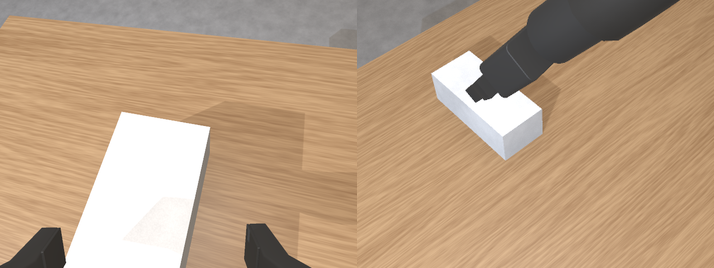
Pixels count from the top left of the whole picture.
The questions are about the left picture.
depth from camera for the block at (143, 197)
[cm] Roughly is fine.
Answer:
about 14 cm
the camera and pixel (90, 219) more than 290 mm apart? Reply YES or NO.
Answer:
NO
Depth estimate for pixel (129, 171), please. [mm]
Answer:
about 147 mm
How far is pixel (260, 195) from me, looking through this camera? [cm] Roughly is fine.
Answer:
about 18 cm
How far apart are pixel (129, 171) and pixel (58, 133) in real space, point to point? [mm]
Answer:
about 107 mm
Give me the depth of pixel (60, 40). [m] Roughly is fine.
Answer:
about 0.27 m
